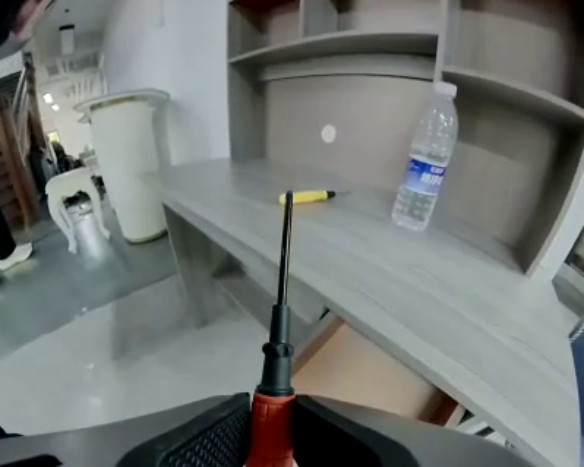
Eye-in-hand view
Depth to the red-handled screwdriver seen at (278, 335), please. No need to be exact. I'd say 4 in.
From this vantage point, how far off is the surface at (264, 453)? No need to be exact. Its depth is about 3 in.
